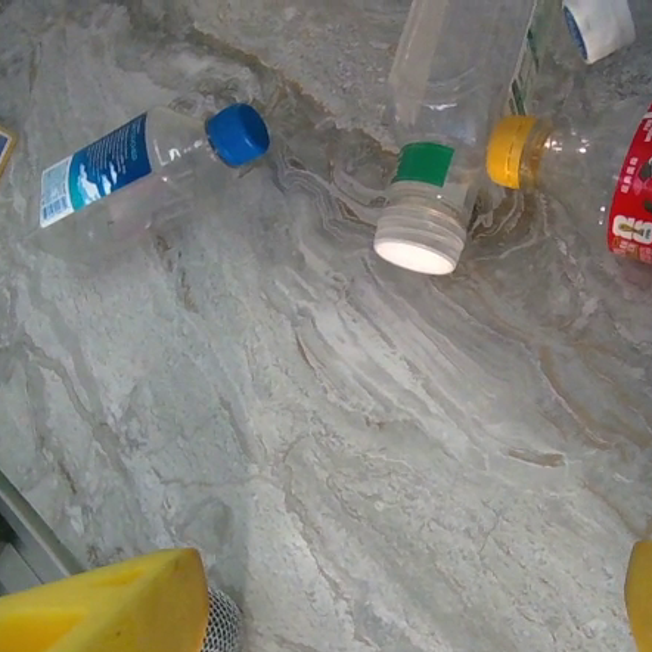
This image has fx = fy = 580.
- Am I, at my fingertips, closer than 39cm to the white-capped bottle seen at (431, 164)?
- Yes
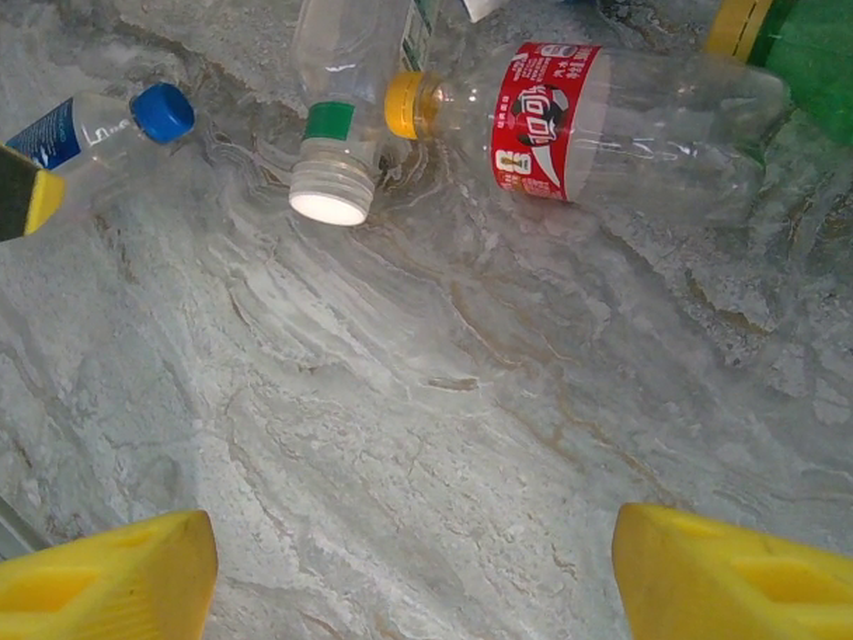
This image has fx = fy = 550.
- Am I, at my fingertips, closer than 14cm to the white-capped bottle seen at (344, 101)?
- No
